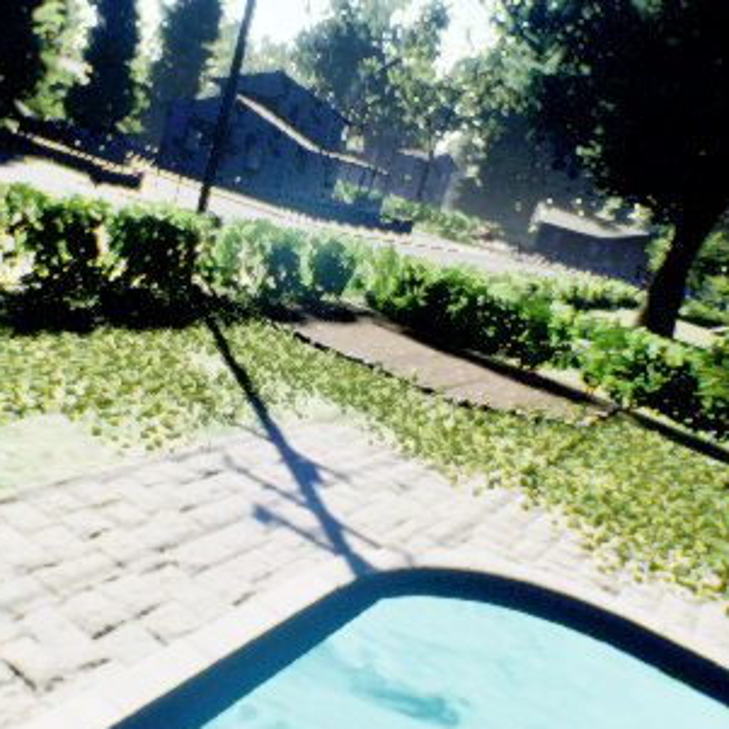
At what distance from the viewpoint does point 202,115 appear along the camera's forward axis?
57320mm

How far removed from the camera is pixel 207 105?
57155mm

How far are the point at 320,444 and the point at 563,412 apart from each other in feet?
25.3

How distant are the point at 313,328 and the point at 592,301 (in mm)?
31102

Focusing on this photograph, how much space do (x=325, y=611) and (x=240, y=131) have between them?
5478cm

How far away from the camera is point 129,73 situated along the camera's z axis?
56.7 m

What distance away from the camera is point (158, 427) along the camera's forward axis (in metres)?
8.97

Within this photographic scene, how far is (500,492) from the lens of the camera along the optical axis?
1041 centimetres

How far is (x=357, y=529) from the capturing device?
8003 millimetres

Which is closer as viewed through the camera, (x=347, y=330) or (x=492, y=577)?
(x=492, y=577)

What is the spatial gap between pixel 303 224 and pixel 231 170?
51.7 ft

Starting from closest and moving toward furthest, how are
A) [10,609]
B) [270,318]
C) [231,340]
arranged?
1. [10,609]
2. [231,340]
3. [270,318]

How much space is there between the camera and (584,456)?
1330 centimetres

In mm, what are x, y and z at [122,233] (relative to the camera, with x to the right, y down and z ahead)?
(-4346, -2333, 13371)

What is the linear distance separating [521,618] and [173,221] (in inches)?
378

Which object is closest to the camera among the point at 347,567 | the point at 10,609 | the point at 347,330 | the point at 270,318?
the point at 10,609

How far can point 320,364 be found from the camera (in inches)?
544

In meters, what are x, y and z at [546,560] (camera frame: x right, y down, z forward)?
(1.94, 2.13, 8.74)

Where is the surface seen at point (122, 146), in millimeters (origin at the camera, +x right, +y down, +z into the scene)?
(-18206, -16266, 55898)

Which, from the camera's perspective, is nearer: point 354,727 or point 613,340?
point 354,727

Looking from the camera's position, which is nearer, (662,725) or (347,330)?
(662,725)

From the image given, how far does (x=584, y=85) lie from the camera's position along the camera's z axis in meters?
34.9

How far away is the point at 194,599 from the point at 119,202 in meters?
26.1
